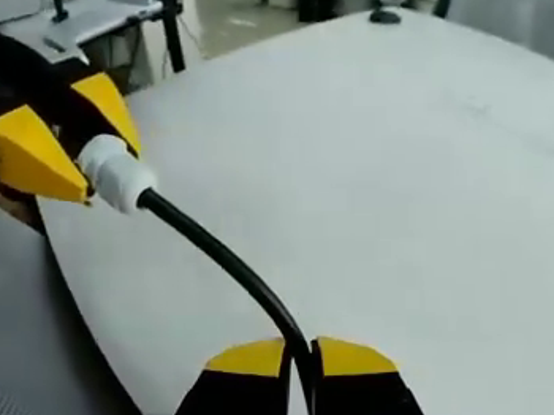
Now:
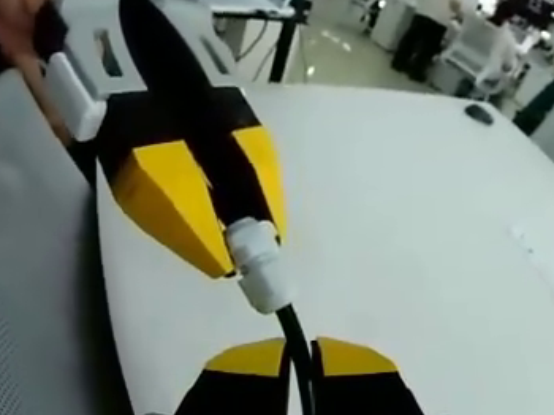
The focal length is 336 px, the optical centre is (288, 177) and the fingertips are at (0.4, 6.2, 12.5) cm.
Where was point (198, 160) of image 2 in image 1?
[42, 114]
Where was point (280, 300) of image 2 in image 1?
[134, 187]
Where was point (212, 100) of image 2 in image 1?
[52, 72]
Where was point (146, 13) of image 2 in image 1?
out of view
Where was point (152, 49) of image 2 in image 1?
out of view
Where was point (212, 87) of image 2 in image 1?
[52, 64]
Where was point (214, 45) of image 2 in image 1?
[54, 39]
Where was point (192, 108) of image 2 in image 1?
[33, 82]
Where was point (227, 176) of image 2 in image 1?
[69, 117]
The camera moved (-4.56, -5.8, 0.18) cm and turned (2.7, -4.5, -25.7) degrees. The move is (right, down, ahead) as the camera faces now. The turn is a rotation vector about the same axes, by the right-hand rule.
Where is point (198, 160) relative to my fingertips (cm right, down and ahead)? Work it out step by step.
Same point in image 1: (42, 114)
Lens distortion: too large to triangulate
Depth ≈ 13.4 cm
Right of the camera = (x - centre x) * depth / focal length = (198 - 288) * 13.4 / 336 = -3.6 cm
Down from the camera = (y - centre y) * depth / focal length = (160 - 177) * 13.4 / 336 = -0.7 cm
From the fingertips = (right, down, depth) - fingertips = (-3.6, -0.7, 13.4) - (0.4, 6.2, 12.5) = (-4.0, -6.9, 0.9) cm
Would the fingertips close on that exact spot? no
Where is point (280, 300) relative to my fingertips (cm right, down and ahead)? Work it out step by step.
Same point in image 1: (134, 187)
Lens distortion: significant, but it mostly cancels in the depth
Corrected for the turn = (134, 187) rotated by (-2.7, 4.5, 25.7) degrees = (171, 142)
Disparity in y = 142 - 300 = -158 px
Pixels from centre = 142 - 177 = -35 px
Depth = (focal length * move down - pixels from centre * move ahead) / disparity = (336 * (-5.8) - (-35) * 0.18) / (-158) = (-1948.8 - (-6.3)) / (-158) = -1942.5 / (-158) = 12.3 cm
Right of the camera ≈ -0.3 cm
Down from the camera ≈ 4.7 cm
From the fingertips = (right, down, depth) - fingertips = (-0.3, 4.7, 12.3) - (0.4, 6.2, 12.5) = (-0.7, -1.5, -0.2) cm
Would the fingertips close on that exact spot? maybe
